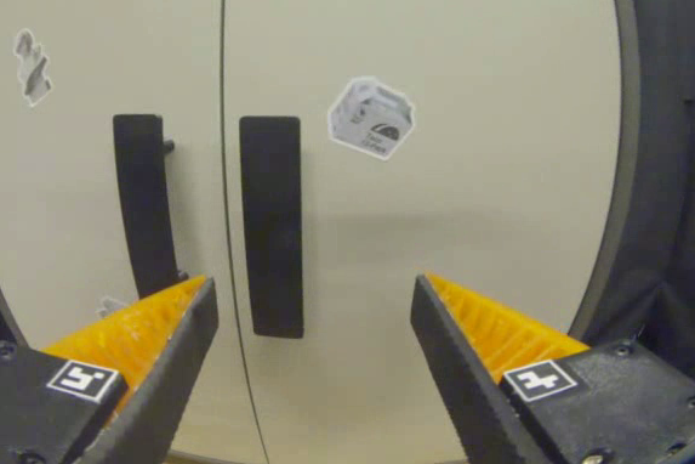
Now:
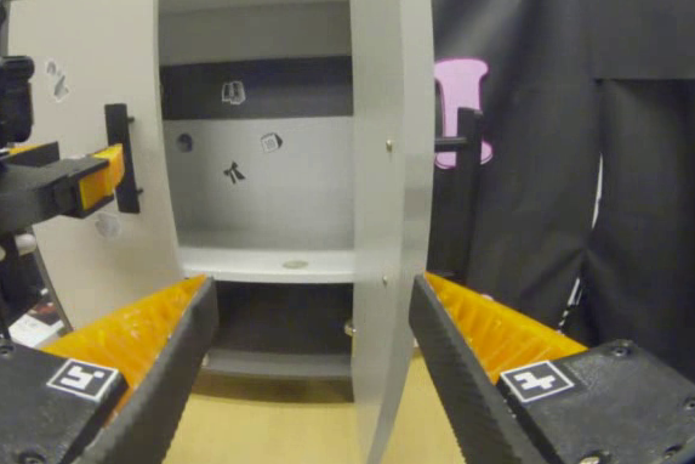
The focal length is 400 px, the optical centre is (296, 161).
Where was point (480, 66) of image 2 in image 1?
hidden
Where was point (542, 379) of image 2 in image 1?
on the gripper
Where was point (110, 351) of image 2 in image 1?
on the gripper
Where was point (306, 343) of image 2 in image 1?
hidden
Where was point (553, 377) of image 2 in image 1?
on the gripper
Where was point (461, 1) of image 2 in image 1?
hidden
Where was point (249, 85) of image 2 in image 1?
hidden
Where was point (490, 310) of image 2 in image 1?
on the gripper
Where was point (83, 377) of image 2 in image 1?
on the gripper
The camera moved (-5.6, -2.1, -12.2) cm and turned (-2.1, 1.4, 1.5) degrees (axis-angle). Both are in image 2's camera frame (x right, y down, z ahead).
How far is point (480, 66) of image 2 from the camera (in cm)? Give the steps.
Same point in image 1: hidden, so can't triangulate
Estimated depth ~ 79.4 cm
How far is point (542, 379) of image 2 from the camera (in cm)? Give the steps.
Same point in image 1: it moves with the camera, so can't triangulate
Estimated depth ~ 6.7 cm
